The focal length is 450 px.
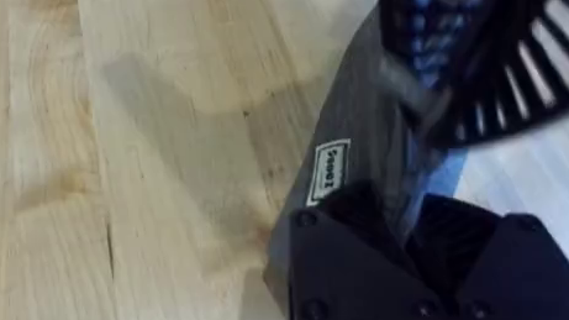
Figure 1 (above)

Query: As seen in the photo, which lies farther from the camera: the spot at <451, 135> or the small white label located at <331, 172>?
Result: the small white label located at <331, 172>
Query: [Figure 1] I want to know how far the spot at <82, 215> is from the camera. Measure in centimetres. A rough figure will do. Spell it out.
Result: twenty-five centimetres
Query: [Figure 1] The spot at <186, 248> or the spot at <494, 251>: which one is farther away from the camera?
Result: the spot at <186, 248>
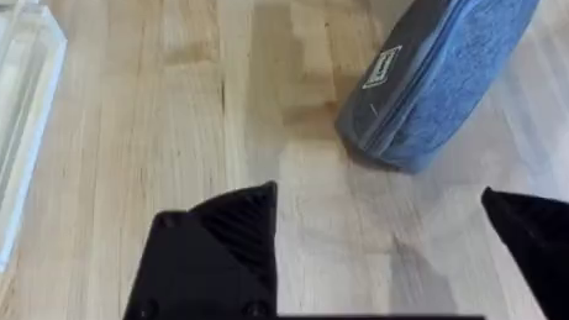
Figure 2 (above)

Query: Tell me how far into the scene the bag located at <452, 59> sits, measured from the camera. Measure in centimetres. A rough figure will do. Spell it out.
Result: twenty-seven centimetres
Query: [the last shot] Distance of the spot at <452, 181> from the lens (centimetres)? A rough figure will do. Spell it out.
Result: thirty-three centimetres
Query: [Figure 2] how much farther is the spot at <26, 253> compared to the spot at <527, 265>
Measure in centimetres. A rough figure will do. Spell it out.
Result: eleven centimetres
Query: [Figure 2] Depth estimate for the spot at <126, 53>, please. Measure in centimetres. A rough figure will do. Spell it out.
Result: thirty-five centimetres
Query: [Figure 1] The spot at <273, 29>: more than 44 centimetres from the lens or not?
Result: no
